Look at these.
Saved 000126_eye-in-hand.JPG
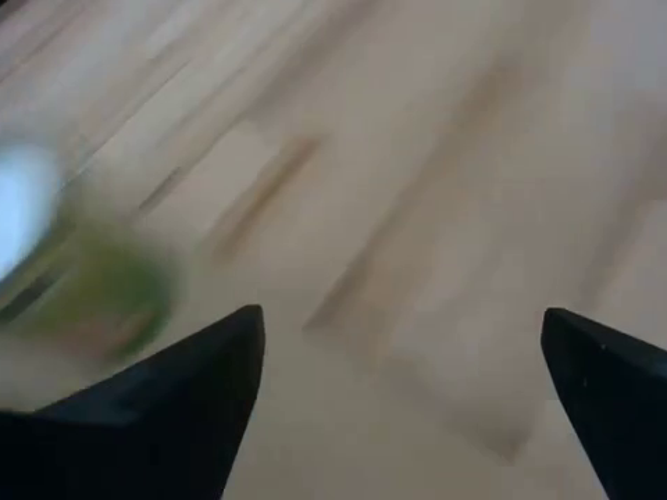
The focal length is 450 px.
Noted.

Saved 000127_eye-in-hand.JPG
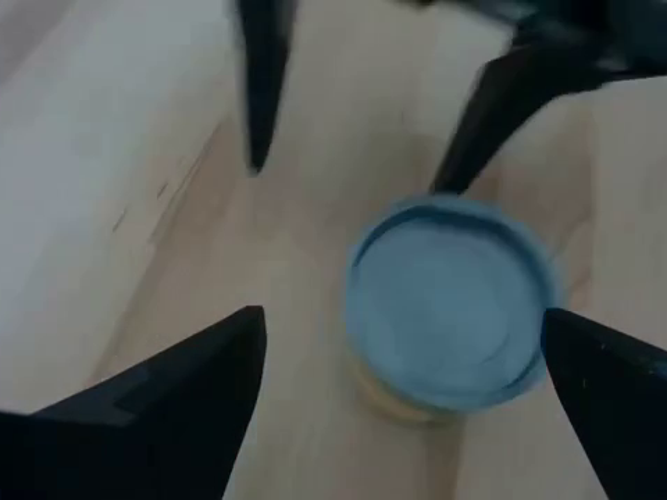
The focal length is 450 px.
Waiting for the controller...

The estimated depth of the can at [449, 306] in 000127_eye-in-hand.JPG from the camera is 130 millimeters.
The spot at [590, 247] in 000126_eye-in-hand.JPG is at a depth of 271 millimeters.
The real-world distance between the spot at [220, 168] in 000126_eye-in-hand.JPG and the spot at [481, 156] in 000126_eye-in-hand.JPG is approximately 179 millimeters.
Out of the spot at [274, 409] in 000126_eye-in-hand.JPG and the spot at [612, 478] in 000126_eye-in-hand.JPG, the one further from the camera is the spot at [274, 409] in 000126_eye-in-hand.JPG.
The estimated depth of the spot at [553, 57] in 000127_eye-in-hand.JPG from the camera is 139 millimeters.
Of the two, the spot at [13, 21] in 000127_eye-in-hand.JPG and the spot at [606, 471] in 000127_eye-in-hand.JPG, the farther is the spot at [13, 21] in 000127_eye-in-hand.JPG.
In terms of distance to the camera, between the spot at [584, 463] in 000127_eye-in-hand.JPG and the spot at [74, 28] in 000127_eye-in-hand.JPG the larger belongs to the spot at [74, 28] in 000127_eye-in-hand.JPG.
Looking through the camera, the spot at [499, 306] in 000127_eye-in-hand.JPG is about 128 millimeters away.
